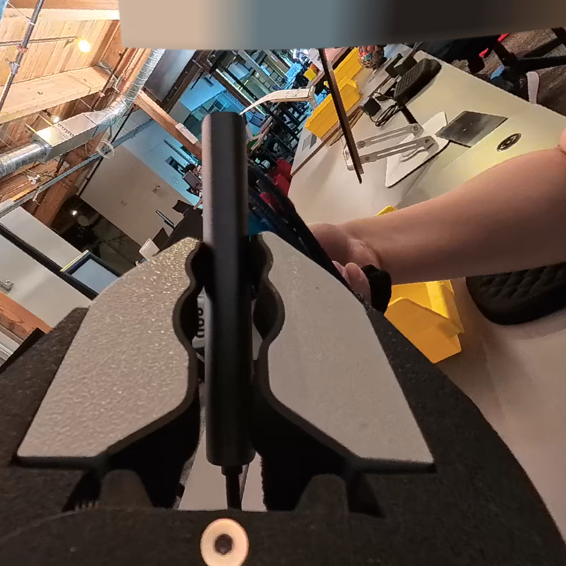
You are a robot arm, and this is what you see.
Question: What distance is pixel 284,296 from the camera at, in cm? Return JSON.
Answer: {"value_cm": 10.0}

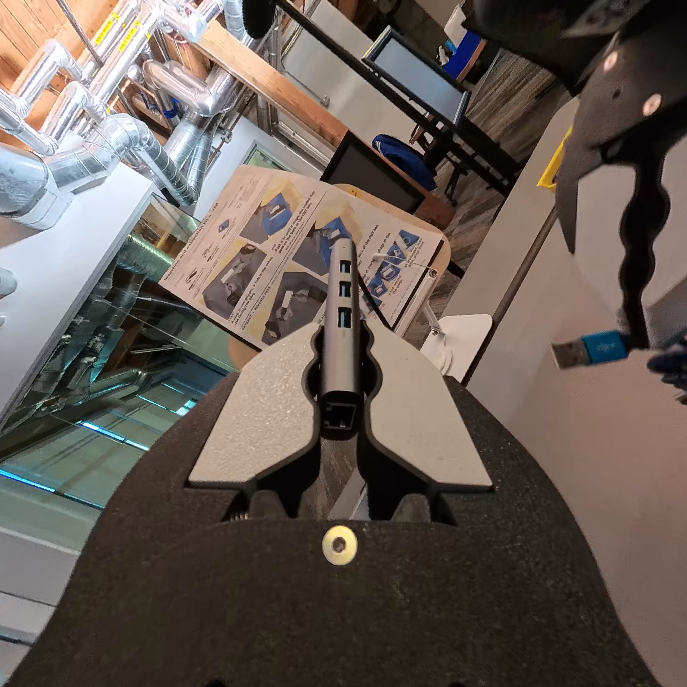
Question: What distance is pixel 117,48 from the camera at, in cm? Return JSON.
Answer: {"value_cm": 203.9}

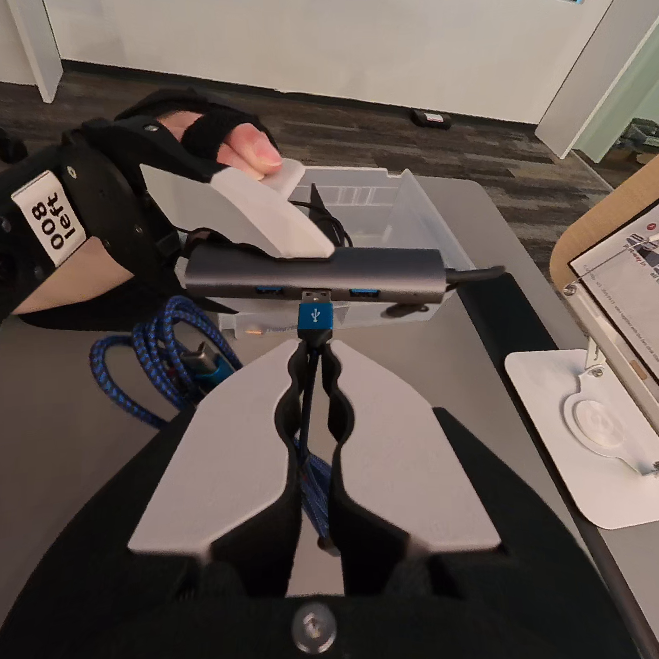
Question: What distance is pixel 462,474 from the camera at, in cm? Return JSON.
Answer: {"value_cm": 7.5}

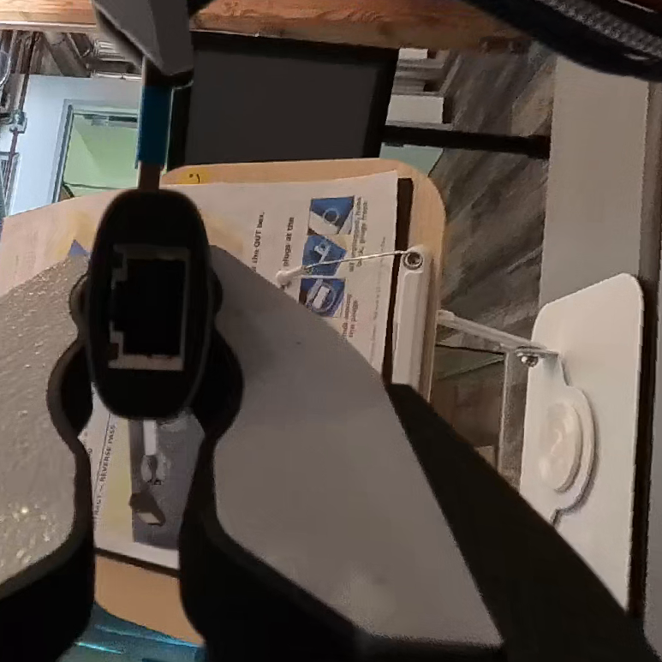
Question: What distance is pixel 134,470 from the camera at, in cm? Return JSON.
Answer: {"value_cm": 49.2}

